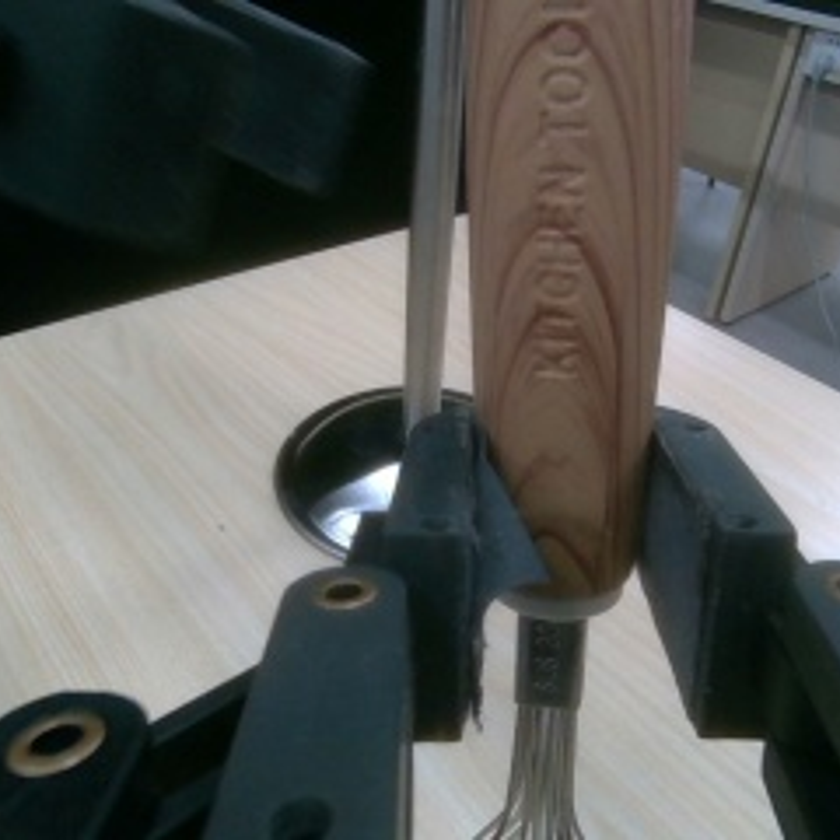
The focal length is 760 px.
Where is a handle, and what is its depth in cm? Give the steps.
Pixel: (572, 264)
Edges: (474, 307), (663, 307)
Size in the image = 663 - 474 = 189 px
Real size ≈ 1.9 cm
Distance from the camera = focal length × real size / size in the image = 760 × 1.9 / 189 = 7.6 cm
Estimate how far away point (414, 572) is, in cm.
7.1
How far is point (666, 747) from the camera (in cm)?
29.5
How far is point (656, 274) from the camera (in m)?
0.074
